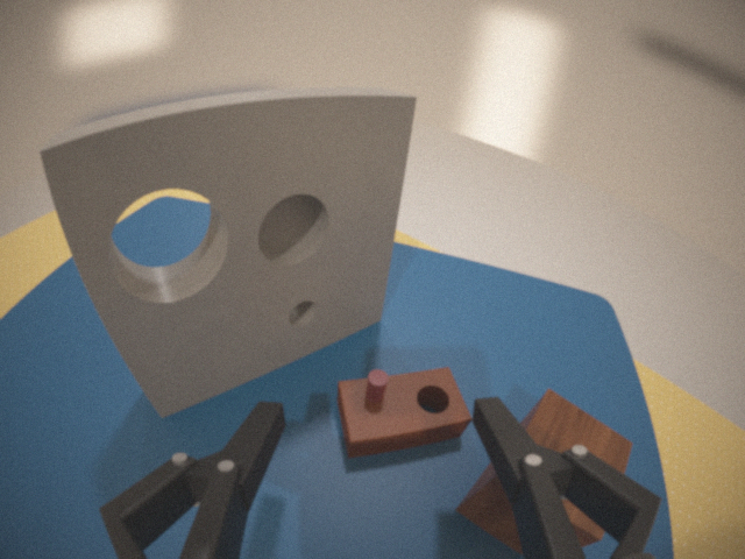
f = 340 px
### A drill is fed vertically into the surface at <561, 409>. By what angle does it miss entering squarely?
0 degrees.

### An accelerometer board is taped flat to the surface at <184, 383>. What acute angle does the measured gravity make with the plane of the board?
0 degrees.

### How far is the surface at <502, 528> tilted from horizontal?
90 degrees.

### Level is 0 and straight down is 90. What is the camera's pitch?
38 degrees.

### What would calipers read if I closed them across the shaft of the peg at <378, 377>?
0.9 cm.

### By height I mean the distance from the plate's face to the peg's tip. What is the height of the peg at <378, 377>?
1.5 cm.

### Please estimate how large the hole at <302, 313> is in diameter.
1.7 cm.

